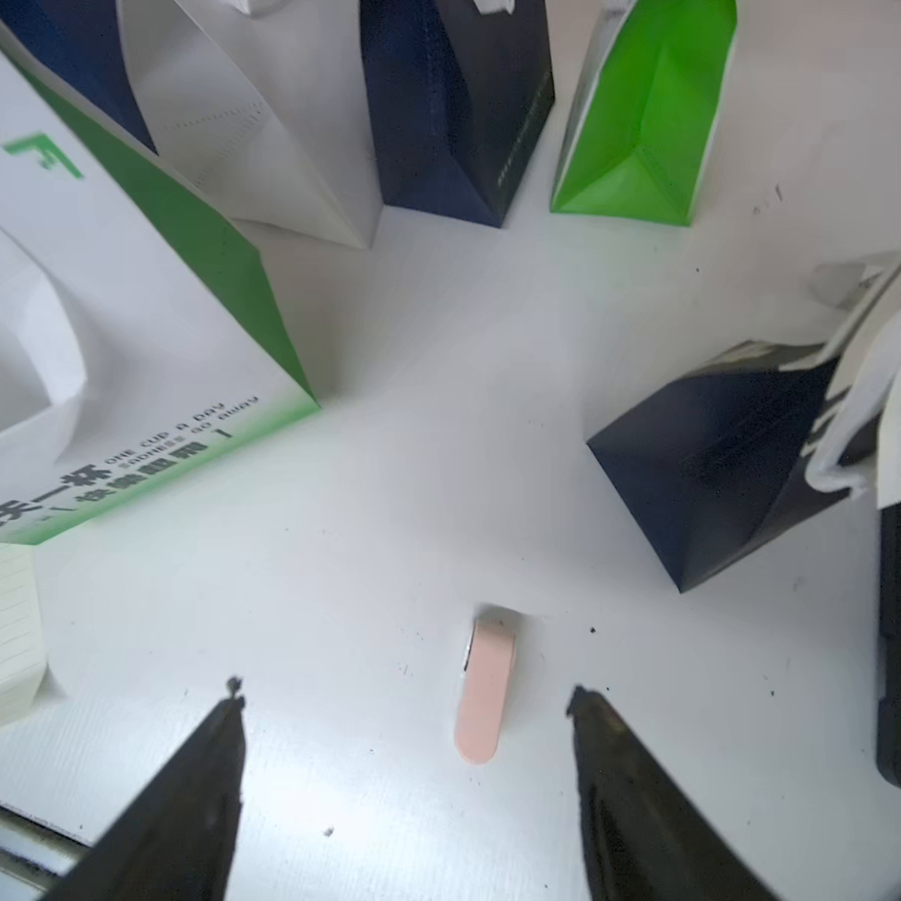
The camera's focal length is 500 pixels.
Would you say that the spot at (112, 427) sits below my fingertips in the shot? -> no
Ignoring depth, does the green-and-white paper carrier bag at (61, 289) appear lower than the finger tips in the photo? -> no
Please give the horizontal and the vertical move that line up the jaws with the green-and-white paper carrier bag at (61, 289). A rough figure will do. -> left 11 cm, up 6 cm
